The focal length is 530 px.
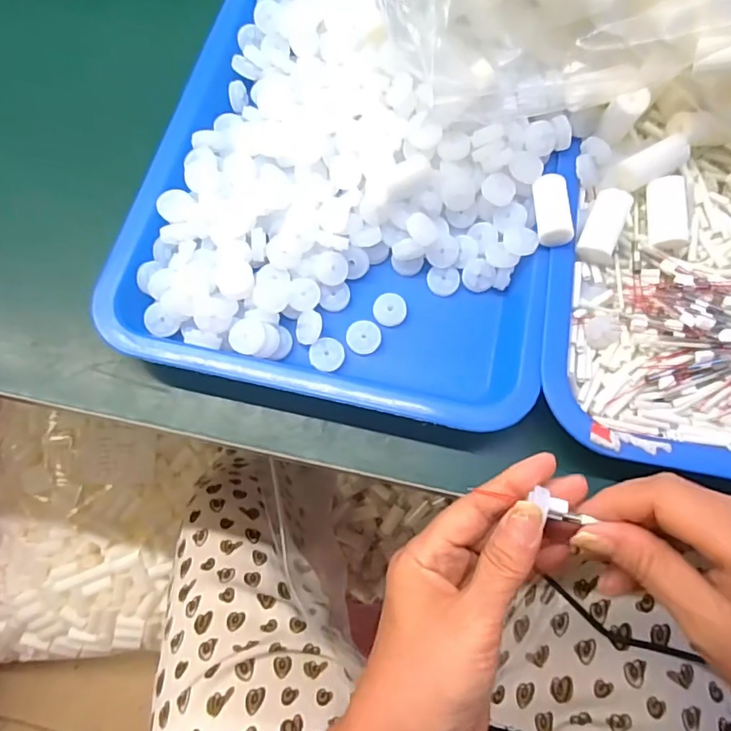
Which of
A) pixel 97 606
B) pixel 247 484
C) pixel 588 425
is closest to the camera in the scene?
pixel 588 425

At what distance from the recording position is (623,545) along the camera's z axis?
22.8cm

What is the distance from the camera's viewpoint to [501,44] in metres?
0.318

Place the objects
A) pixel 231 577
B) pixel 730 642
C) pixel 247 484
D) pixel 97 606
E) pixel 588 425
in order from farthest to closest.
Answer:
1. pixel 97 606
2. pixel 247 484
3. pixel 231 577
4. pixel 588 425
5. pixel 730 642

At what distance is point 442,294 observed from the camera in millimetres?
342

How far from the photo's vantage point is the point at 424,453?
31.4cm

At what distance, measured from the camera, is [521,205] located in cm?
32.9

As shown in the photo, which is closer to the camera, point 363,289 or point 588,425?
point 588,425

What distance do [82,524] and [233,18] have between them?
2.379 feet

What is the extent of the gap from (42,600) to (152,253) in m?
0.704

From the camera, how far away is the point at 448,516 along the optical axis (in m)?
0.249

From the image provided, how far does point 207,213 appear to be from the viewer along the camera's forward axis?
0.325 metres

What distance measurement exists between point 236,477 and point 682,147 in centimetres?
54.5

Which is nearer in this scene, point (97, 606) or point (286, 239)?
point (286, 239)

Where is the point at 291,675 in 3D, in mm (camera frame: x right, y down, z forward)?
(-62, 259, 449)

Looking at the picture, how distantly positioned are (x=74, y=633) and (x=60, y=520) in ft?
0.549

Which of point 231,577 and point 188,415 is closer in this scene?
point 188,415

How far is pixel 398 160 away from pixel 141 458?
0.682m

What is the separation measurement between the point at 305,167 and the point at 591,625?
409 millimetres

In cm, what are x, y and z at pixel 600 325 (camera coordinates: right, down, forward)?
(14.1, -2.5, 31.4)

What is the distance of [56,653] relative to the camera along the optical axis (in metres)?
0.820

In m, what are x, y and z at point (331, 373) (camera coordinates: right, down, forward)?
(-0.021, 0.005, 0.321)

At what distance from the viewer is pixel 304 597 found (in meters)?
0.537
